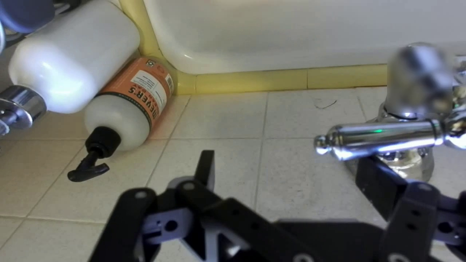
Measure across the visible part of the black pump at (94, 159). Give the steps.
Real size ~ 5.8 cm
Edge pixels: (83, 181), (111, 129)
Size in the image = sqrt((111 - 83)**2 + (181 - 129)**2) = 59 px
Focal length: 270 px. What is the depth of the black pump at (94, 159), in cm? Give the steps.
Distance from the camera = focal length * real size / size in the image = 270 * 5.8 / 59 = 26.5 cm
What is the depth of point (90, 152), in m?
0.25
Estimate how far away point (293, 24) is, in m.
0.33
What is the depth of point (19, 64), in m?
0.22
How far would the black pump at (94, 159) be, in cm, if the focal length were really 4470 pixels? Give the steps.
Distance from the camera = focal length * real size / size in the image = 4470 * 5.8 / 59 = 439.4 cm
